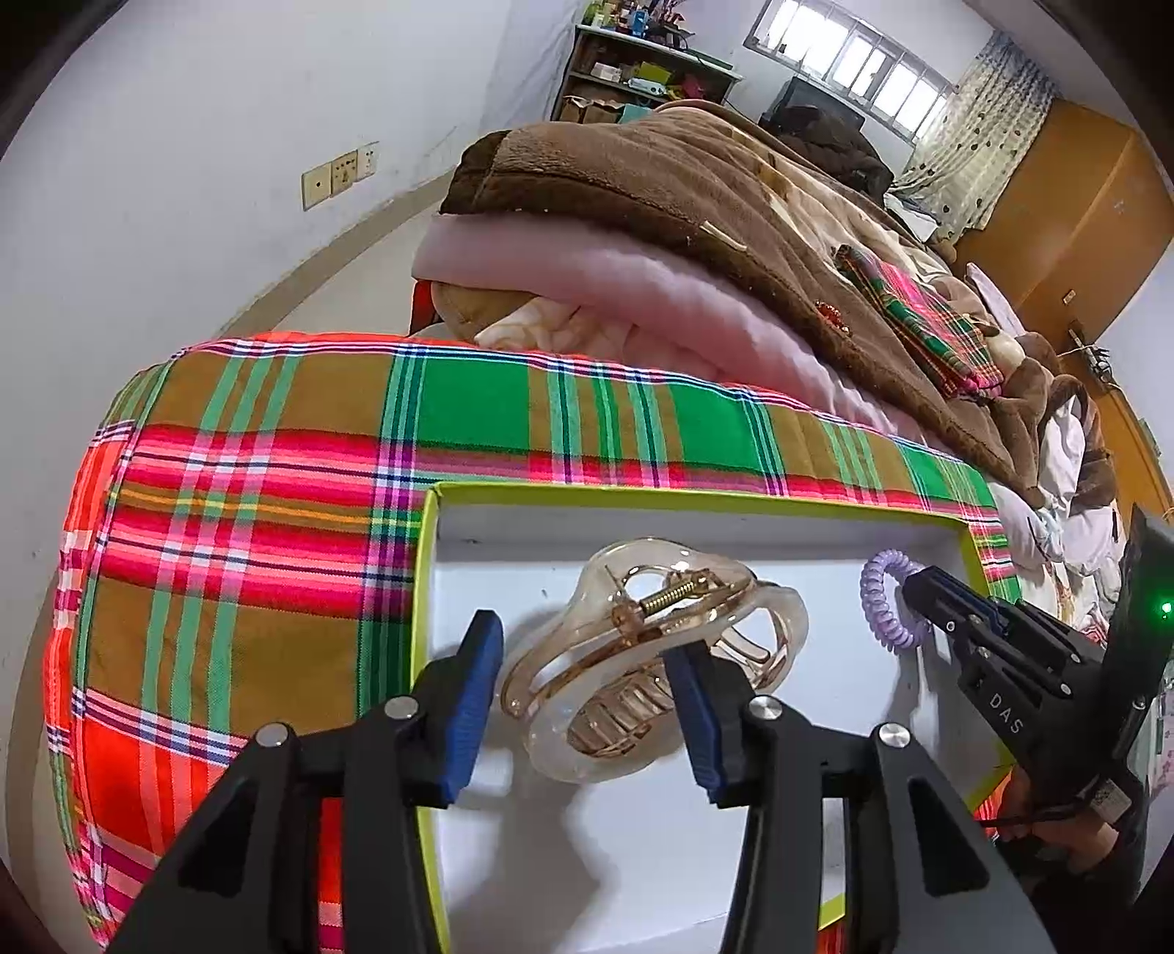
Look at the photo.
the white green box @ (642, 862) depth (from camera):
0.110 meters
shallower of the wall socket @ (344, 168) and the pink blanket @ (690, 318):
The pink blanket
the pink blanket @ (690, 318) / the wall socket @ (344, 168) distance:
0.954 meters
